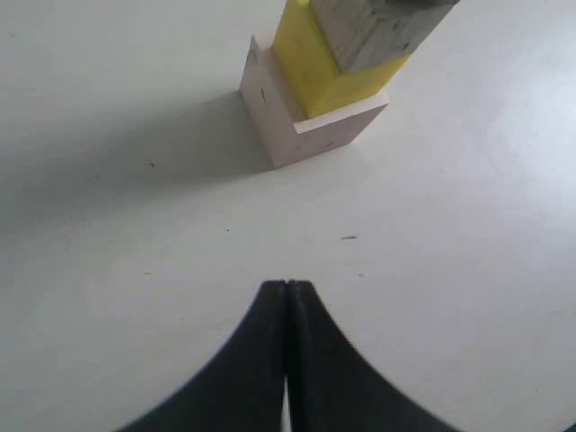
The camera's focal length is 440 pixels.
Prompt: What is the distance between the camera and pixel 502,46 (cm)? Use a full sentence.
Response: Measured from the camera, pixel 502,46 is 48.6 cm away.

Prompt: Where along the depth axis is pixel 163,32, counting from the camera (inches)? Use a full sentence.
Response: The range from the camera to pixel 163,32 is 15.6 in.

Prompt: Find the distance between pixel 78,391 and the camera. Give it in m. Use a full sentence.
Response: Pixel 78,391 has a depth from the camera of 0.304 m.

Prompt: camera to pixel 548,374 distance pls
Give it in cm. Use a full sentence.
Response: Pixel 548,374 lies at roughly 38.8 cm from the camera.

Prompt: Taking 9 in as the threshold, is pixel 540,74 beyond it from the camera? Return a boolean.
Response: true

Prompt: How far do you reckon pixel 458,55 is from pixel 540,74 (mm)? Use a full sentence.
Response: Taking depth into account, pixel 458,55 and pixel 540,74 are 99 mm apart.

